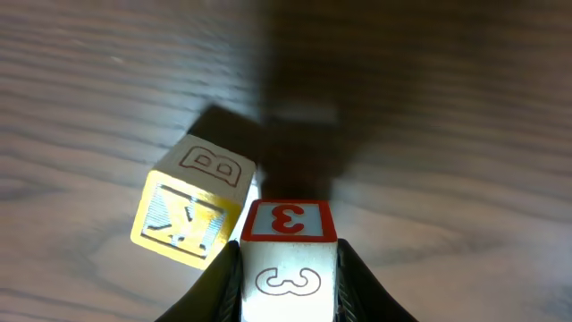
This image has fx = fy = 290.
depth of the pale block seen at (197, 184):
9 cm
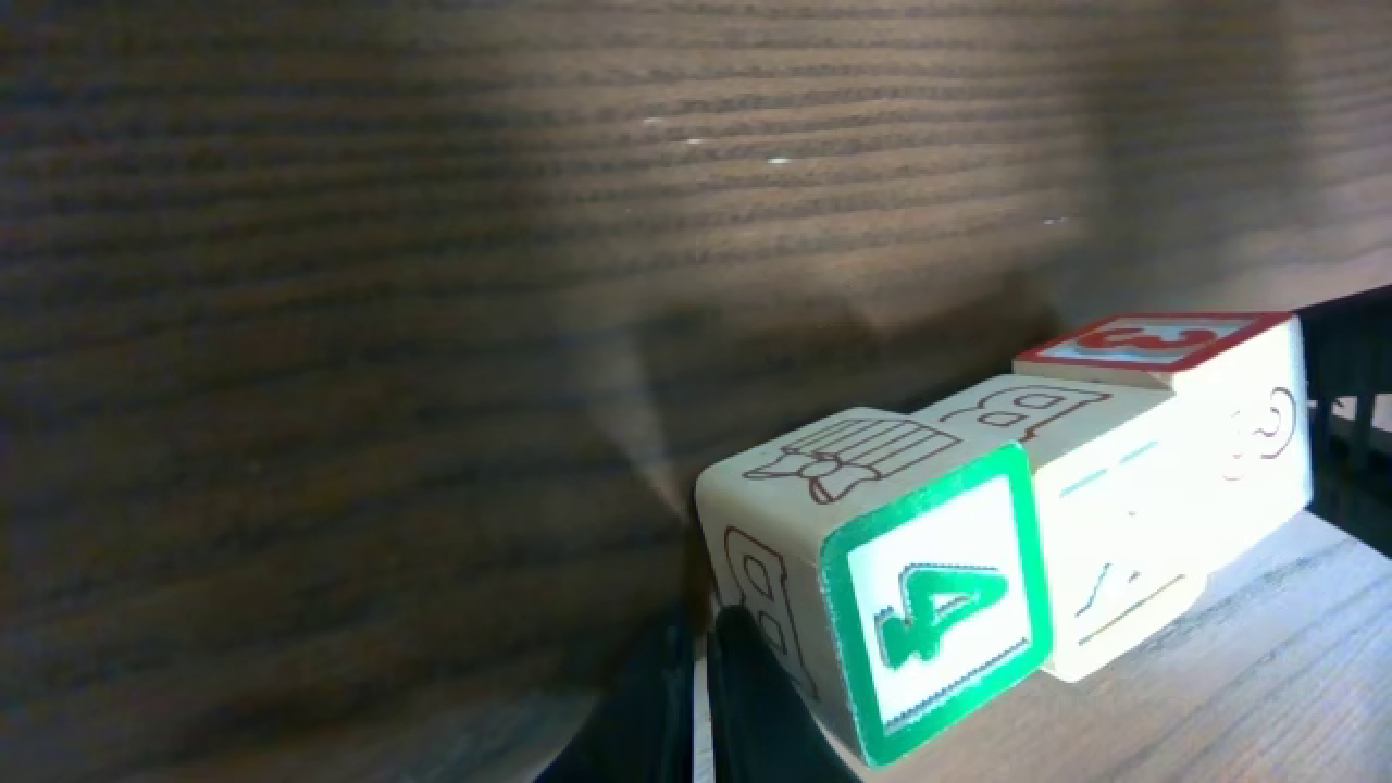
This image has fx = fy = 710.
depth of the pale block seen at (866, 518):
8 cm
